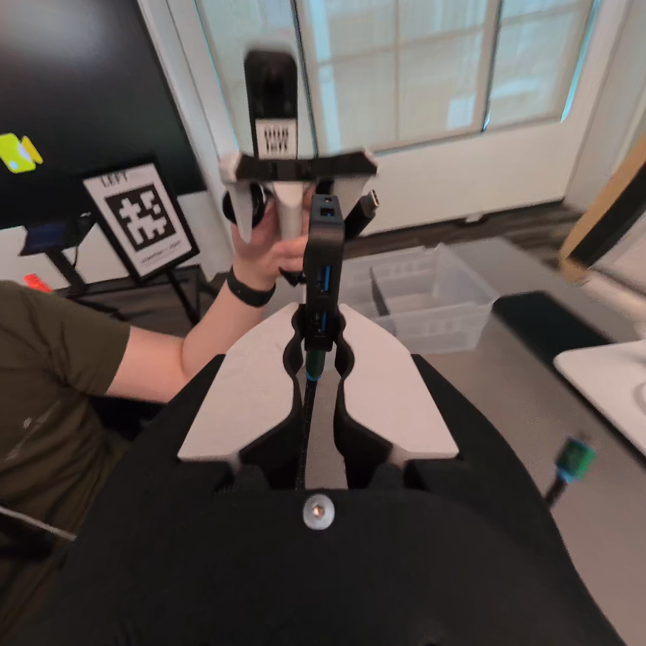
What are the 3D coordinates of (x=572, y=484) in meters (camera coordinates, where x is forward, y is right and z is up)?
(0.276, 0.255, -0.165)

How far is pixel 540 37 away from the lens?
2.171 metres

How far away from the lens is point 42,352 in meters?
0.321

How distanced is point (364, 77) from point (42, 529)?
121.68 inches

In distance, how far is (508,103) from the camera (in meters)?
2.402

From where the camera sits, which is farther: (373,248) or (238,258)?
(373,248)

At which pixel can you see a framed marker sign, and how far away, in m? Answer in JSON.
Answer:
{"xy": [139, 216], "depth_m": 0.782}

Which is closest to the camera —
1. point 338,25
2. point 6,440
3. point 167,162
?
point 6,440

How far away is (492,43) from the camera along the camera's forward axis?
218.5 cm

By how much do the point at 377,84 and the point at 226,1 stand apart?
126.1 cm

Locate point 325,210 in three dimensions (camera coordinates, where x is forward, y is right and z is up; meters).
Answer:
(0.109, 0.001, 0.045)

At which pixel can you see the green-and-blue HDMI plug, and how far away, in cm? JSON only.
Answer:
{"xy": [316, 367], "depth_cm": 13.8}

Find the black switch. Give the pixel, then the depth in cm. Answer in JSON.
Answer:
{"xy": [323, 269], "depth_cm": 10.0}

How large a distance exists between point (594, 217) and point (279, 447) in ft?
1.499

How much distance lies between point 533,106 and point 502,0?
0.815 metres

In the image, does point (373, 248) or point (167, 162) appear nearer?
point (167, 162)

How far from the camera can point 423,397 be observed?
0.078m

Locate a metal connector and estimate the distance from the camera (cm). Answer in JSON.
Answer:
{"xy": [367, 206], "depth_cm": 10.7}

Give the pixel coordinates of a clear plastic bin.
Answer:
(436, 300)

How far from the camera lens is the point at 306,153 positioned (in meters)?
2.545

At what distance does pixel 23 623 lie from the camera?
282 mm

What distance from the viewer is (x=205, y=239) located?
262.1 cm
